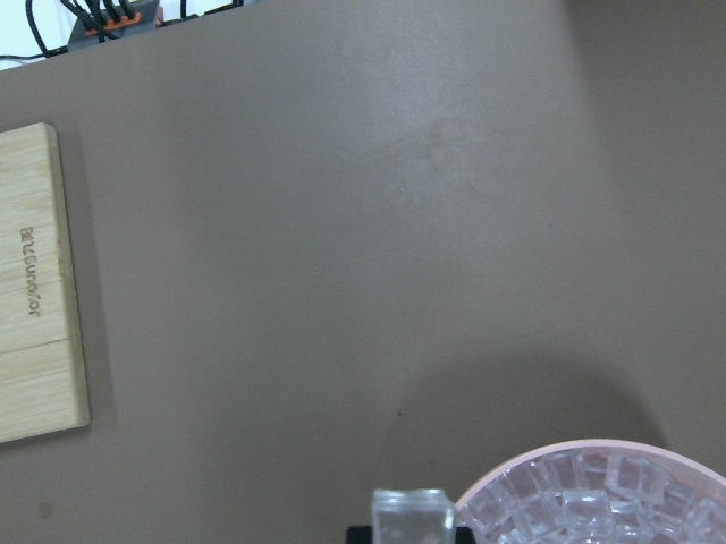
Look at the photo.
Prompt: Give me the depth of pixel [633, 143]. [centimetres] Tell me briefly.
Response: 38.4 cm, roughly.

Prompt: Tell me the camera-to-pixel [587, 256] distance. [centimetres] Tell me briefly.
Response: Its depth is about 37.5 cm.

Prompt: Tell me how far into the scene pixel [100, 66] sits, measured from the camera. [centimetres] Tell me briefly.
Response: It's roughly 43.9 cm from the lens.

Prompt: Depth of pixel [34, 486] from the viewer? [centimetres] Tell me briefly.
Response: Around 38.8 cm.

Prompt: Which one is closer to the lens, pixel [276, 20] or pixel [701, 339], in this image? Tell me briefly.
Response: Pixel [701, 339] is closer.

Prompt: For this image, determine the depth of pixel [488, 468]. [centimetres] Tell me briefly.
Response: Somewhere near 35.9 cm.

